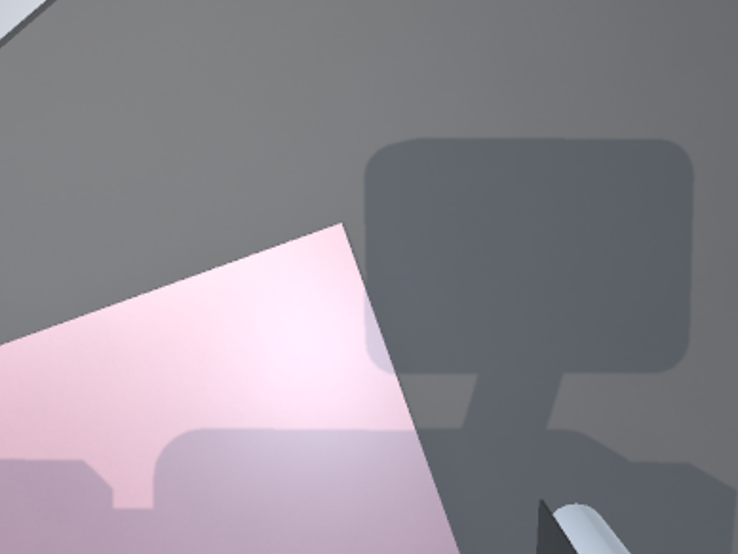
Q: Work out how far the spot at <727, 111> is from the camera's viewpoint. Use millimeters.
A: 170 millimeters.
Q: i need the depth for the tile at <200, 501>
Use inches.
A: 6.8 inches.
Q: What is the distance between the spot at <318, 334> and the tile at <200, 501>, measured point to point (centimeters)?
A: 4.3 centimeters.
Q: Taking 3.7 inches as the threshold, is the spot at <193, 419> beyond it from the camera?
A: Yes.
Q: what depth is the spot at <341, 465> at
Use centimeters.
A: 17.3 centimeters.
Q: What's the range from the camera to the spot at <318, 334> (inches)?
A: 6.6 inches.
